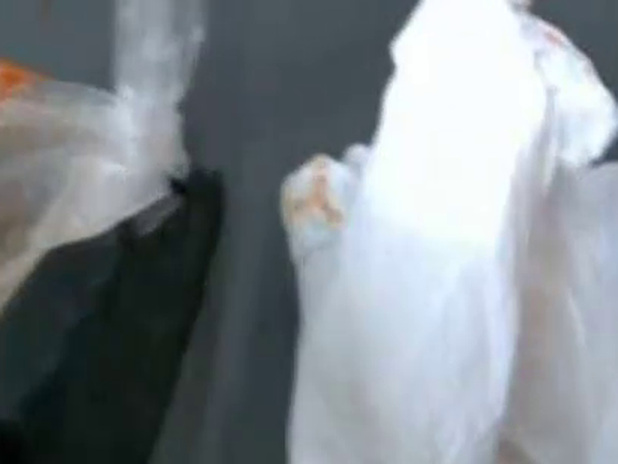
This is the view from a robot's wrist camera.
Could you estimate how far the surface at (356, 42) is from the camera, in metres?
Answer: About 0.144 metres
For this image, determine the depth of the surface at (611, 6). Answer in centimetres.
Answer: About 12.9 centimetres
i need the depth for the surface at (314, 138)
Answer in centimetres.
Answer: About 14.1 centimetres
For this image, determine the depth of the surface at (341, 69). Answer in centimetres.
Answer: About 14.3 centimetres
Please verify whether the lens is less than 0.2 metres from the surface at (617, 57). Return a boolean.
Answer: True
